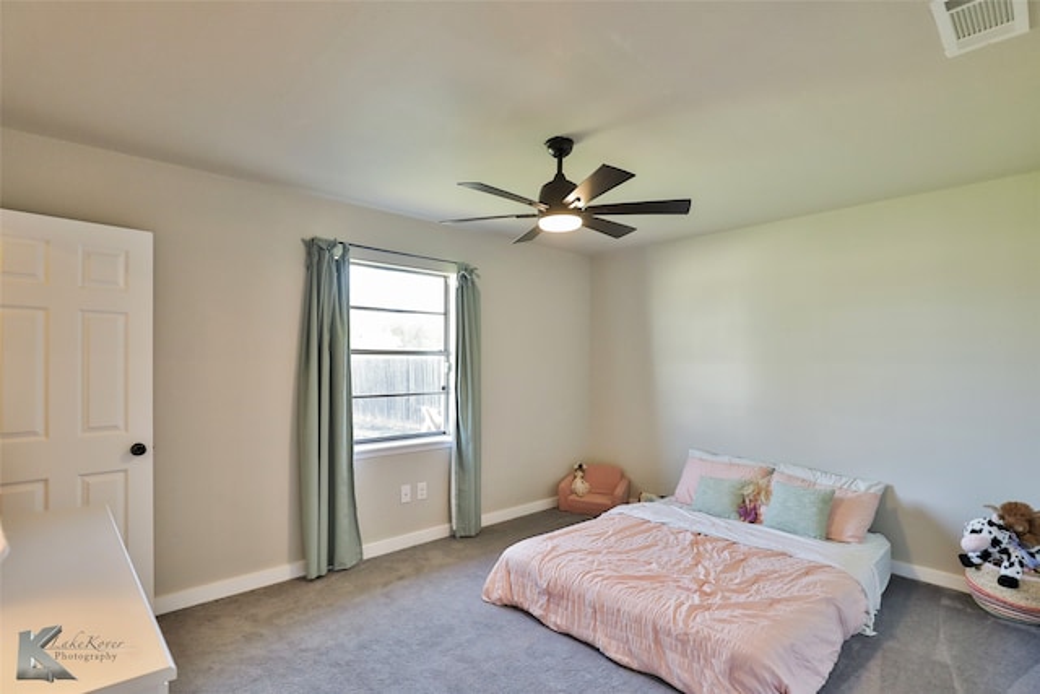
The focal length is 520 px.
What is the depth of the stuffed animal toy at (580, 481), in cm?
491.8
